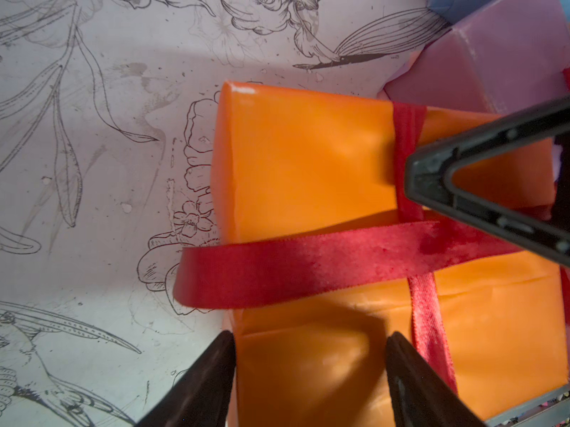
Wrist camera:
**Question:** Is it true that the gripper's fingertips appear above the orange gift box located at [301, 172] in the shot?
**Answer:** no

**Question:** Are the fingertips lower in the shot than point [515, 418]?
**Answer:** no

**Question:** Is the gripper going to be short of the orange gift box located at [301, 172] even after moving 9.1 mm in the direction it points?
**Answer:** yes

